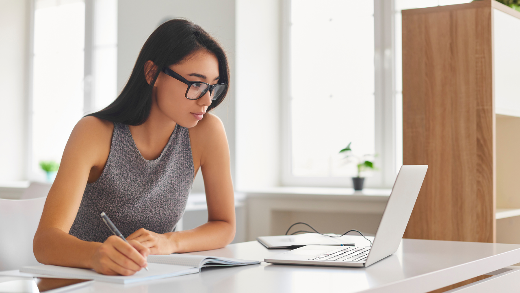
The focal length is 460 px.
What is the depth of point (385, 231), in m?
0.94
